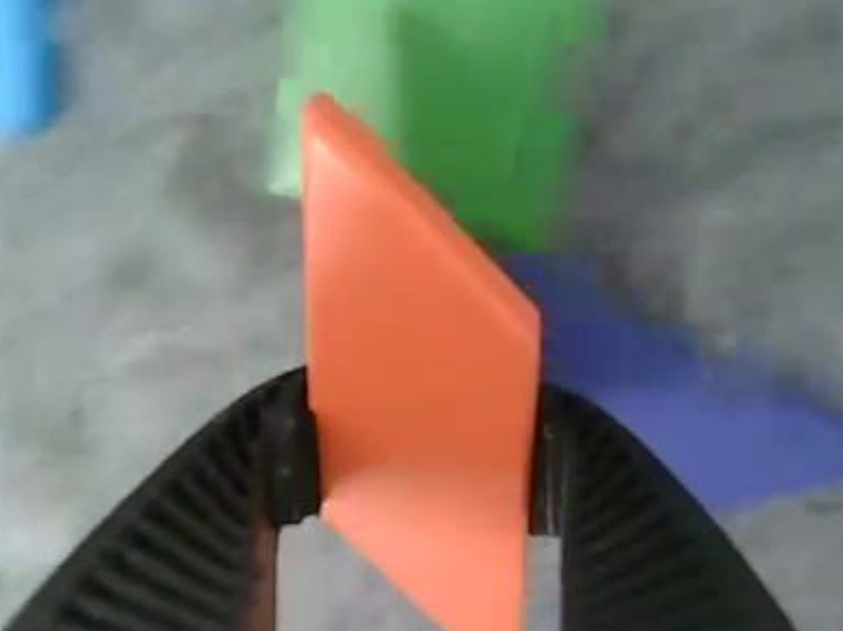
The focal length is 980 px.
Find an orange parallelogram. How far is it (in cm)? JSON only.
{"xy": [413, 383], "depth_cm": 11.5}
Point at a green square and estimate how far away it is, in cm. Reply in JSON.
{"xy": [457, 79], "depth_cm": 12.1}
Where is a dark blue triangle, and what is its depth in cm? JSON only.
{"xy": [708, 413], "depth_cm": 14.0}
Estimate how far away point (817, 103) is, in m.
0.13
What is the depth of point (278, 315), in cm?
13.9
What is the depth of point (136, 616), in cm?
8.5
